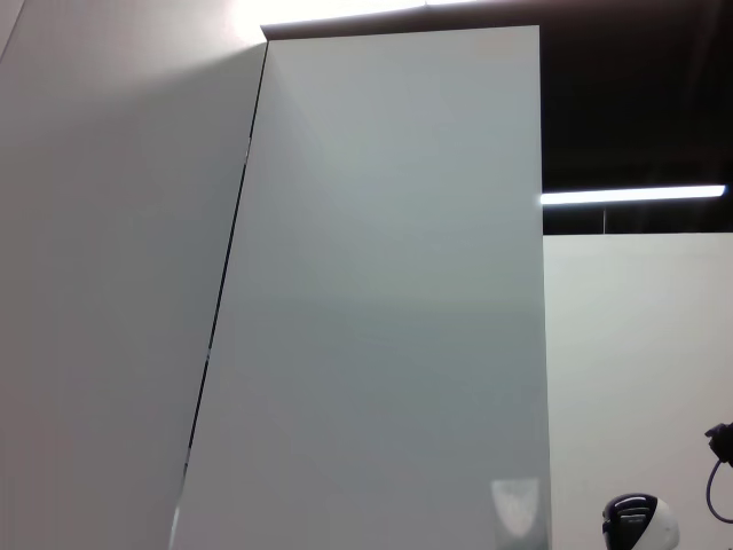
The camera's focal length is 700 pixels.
[request] Measure the straight-line distance from point (x=409, y=210) to point (x=677, y=55). Use centimeters. No need to be exact.
[reply] 261 cm
[request] Measure the straight-line distance from point (x=466, y=442) to point (x=580, y=515). Use centimeters. No need to be exact.
[reply] 224 cm
[request] Measure the straight-line distance from point (x=589, y=112) to point (x=422, y=267). Use centimeters. No need to be exact.
[reply] 285 cm
